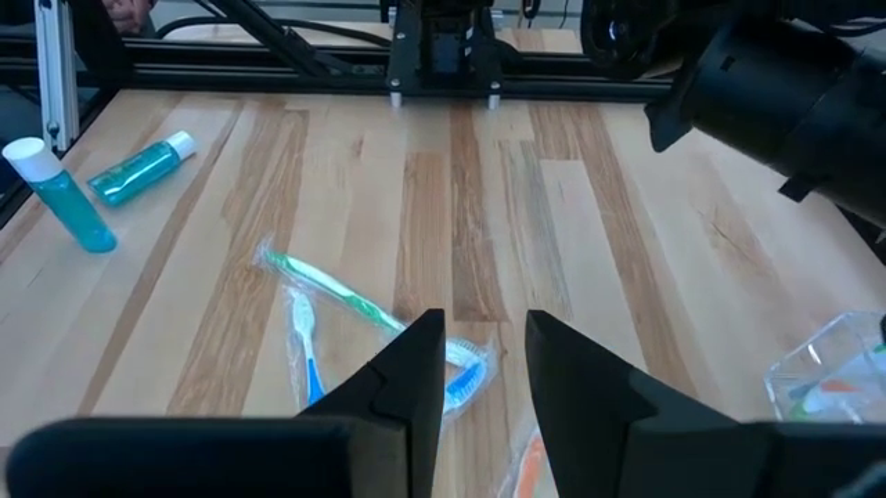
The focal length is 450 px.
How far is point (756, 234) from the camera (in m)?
0.386
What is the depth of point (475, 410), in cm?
28.1
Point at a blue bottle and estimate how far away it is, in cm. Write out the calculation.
Pixel: (62, 201)
Endpoints: (48, 207), (77, 183)
Size in pixels = sqrt((77 - 48)^2 + (207 - 183)^2) = 38 px
Physical size ≈ 2.5 cm
Depth = focal length * physical size / size in pixels = 450 * 2.5 / 38 = 29.6 cm
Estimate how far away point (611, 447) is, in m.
0.063
